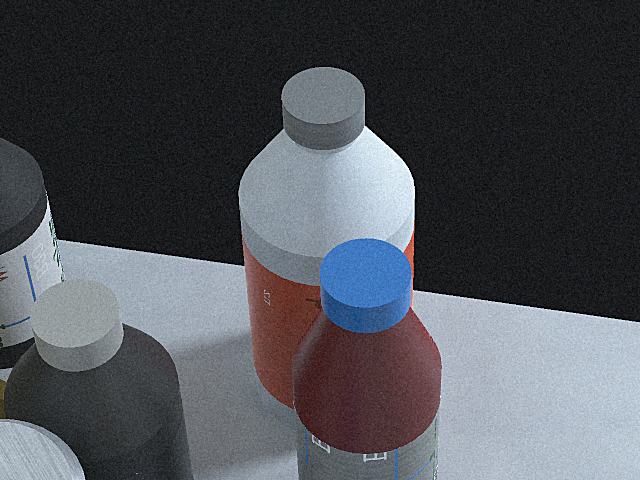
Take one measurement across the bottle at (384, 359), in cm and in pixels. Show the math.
Real size ≈ 5.1 cm
Edges: (293, 359), (440, 359)
Size in pixels = 440 - 293 = 147 px
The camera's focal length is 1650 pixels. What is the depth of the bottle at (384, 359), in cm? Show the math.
Distance from the camera = focal length × real size / size in pixels = 1650 × 5.1 / 147 = 57.2 cm
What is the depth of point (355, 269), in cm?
53.9
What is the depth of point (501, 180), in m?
1.182
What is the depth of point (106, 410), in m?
0.564
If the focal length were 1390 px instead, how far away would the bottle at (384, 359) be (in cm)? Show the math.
Distance from the camera = focal length × real size / size in pixels = 1390 × 5.1 / 147 = 48.2 cm
